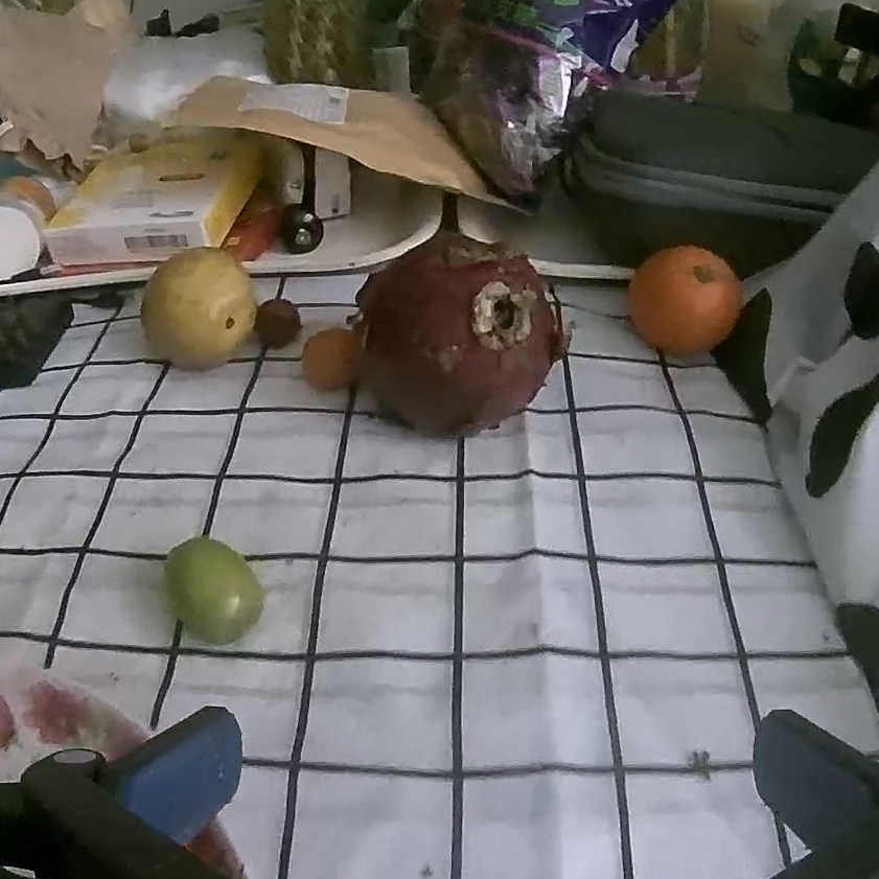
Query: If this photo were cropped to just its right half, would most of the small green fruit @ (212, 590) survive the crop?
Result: no
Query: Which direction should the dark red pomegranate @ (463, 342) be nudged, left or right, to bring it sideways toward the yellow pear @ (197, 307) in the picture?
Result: left
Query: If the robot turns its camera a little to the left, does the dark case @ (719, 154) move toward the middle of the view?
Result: no
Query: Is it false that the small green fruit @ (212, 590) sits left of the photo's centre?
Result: no
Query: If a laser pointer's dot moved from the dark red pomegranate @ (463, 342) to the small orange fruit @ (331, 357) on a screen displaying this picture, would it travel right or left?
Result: left
